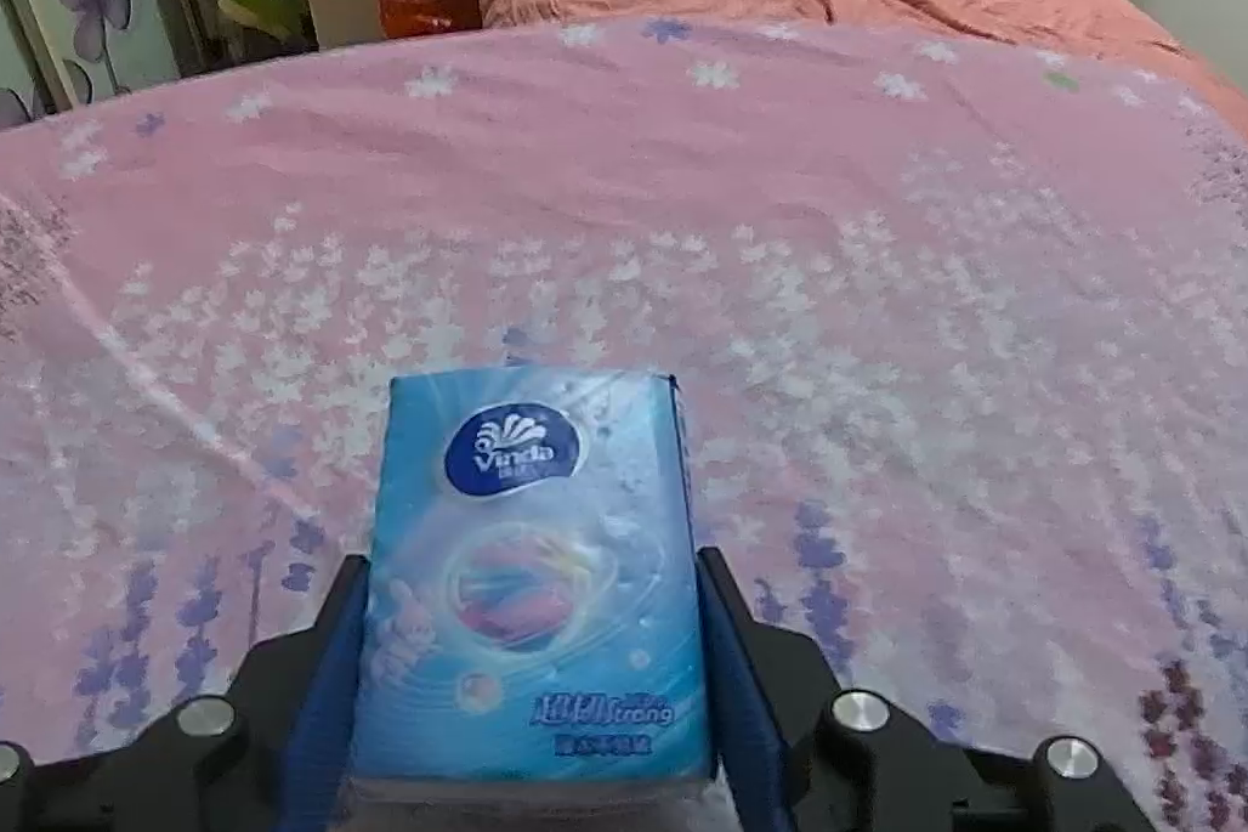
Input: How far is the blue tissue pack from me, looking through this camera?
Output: ~9.7 centimetres.
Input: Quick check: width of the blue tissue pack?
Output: ~4.6 centimetres.
